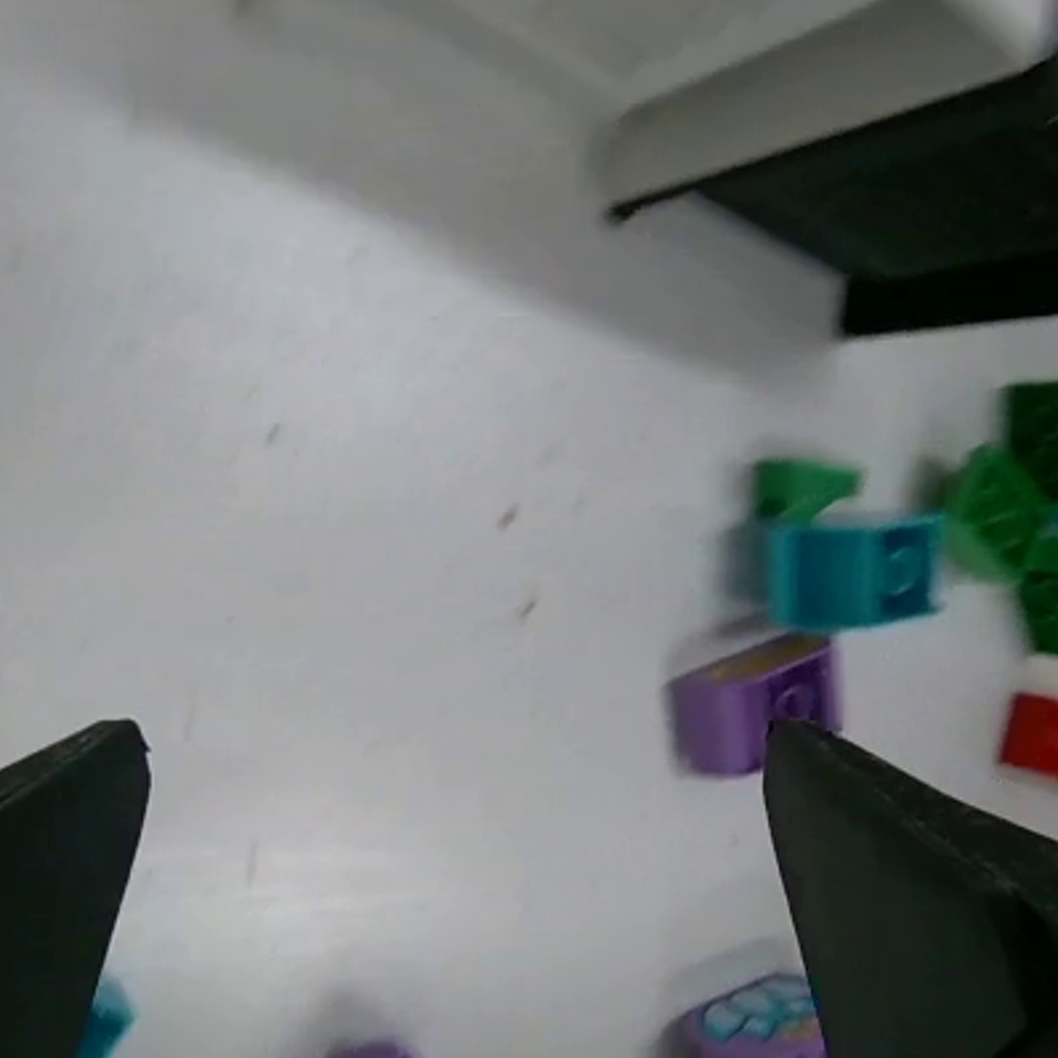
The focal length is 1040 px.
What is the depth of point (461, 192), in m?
0.271
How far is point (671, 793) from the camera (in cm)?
33.6
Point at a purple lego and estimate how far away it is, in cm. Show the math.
Pixel: (727, 705)
Edges: (679, 738), (835, 678)
Span in pixels = sqrt((835 - 679)^2 + (738 - 678)^2) = 167 px
Actual span ≈ 5.5 cm
Depth = focal length * actual span / span in pixels = 1040 * 5.5 / 167 = 34.3 cm
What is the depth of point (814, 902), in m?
0.127
